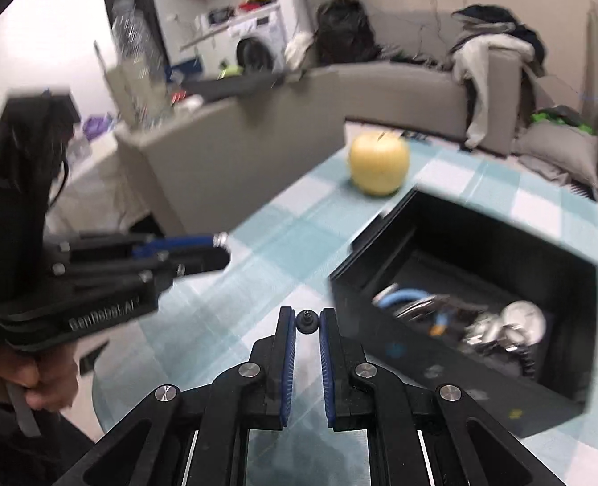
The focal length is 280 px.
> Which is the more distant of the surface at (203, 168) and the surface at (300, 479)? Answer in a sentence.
I'd go with the surface at (203, 168).
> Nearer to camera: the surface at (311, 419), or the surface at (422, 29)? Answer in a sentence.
The surface at (311, 419) is closest.
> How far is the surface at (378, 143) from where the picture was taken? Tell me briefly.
0.282 m from the camera.
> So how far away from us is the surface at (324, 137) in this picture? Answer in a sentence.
The camera is 0.453 m from the surface at (324, 137).
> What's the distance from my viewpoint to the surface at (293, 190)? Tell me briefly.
Maybe 0.363 m.
